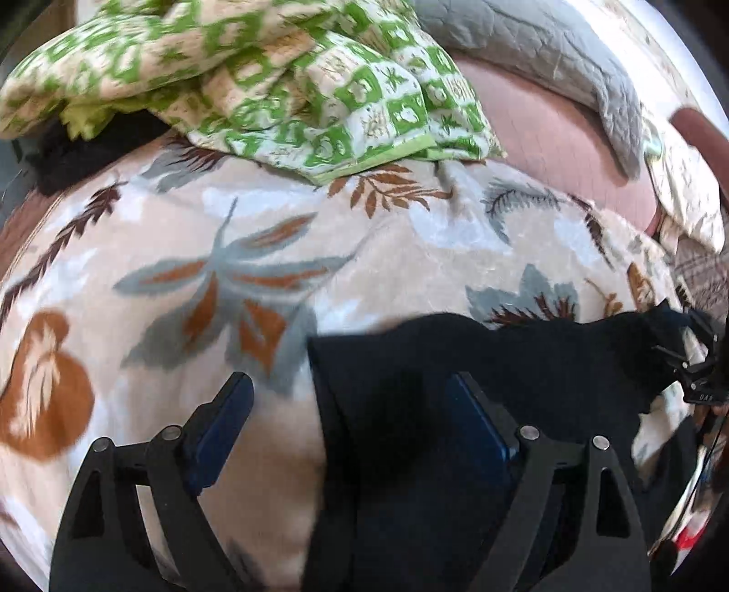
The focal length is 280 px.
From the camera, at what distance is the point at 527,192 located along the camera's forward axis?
306mm

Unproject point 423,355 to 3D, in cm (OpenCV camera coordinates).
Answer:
(4.0, 3.1, 14.6)

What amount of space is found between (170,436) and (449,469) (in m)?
0.12

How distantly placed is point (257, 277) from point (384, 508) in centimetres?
15.0

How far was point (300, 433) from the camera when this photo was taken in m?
0.12

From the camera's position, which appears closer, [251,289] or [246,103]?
[251,289]

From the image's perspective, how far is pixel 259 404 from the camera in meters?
0.13

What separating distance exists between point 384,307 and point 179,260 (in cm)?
14.4

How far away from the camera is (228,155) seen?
23.0 cm

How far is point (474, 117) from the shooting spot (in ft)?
0.80

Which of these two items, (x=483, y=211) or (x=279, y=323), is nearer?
(x=279, y=323)

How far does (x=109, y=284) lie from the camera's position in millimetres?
149

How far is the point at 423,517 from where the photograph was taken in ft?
0.32

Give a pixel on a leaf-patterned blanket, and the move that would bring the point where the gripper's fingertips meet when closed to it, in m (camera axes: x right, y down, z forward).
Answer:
[228,283], offset (-0.077, -0.044, 0.035)

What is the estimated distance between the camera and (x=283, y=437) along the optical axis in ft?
0.40

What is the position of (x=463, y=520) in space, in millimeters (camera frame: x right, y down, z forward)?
(54, 106, 94)

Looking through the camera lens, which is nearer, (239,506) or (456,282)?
(239,506)

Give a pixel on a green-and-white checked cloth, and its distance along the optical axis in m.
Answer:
(274,78), 0.189 m

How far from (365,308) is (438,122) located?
0.24 meters
